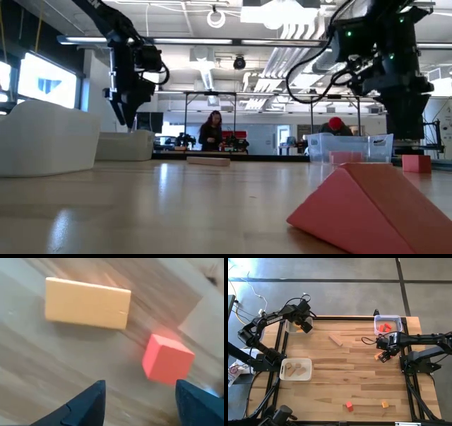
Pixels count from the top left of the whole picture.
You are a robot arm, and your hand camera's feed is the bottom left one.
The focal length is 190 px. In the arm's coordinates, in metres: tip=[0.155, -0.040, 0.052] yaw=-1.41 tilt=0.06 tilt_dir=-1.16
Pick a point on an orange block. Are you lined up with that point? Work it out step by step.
Orange block: at (87, 303)
Spot straight below the gripper: (132, 349)
Gap right in the image ~ -0.036 m
Gap up in the image ~ 0.043 m
Image right, in the arm's axes = (cos(yaw), sin(yaw)) = (cos(-1.41), sin(-1.41)) = (0.160, -0.987)
Image up, in the arm's axes = (-sin(yaw), cos(yaw)) = (0.987, 0.160)
Move = gap right * image right + gap up * image up = -0.036 * (0.160, -0.987) + 0.043 * (0.987, 0.160) = (0.037, 0.042) m
Target = tip + move = (0.155, -0.040) + (0.037, 0.042) = (0.192, 0.002) m
Distance to move = sqrt(0.037**2 + 0.042**2) = 0.056 m
Lined up (within 0.02 m)? 0.056 >= 0.02, so no
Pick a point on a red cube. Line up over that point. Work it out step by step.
Red cube: at (168, 358)
Spot straight below the gripper: (132, 349)
Gap right in the image ~ 0.026 m
Gap up in the image ~ 0.003 m
Image right, in the arm's axes = (cos(yaw), sin(yaw)) = (cos(-1.41), sin(-1.41)) = (0.160, -0.987)
Image up, in the arm's axes = (-sin(yaw), cos(yaw)) = (0.987, 0.160)
Move = gap right * image right + gap up * image up = 0.026 * (0.160, -0.987) + 0.003 * (0.987, 0.160) = (0.007, -0.025) m
Target = tip + move = (0.155, -0.040) + (0.007, -0.025) = (0.162, -0.065) m
Distance to move = sqrt(0.007**2 + (-0.025)**2) = 0.026 m
Lined up already (within 0.02 m)? 0.026 >= 0.02, so no
